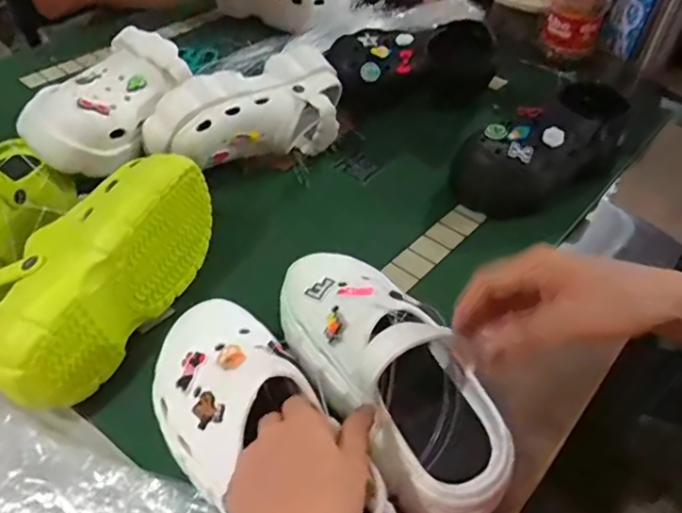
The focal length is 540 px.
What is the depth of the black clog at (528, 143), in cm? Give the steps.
Endpoints: (456, 196), (629, 103)
Real size ≈ 25.6 cm
Apparent size = sqrt((629 - 456)^2 + (196 - 103)^2) = 196 px
Distance from the camera = focal length * real size / apparent size = 540 * 25.6 / 196 = 70.5 cm
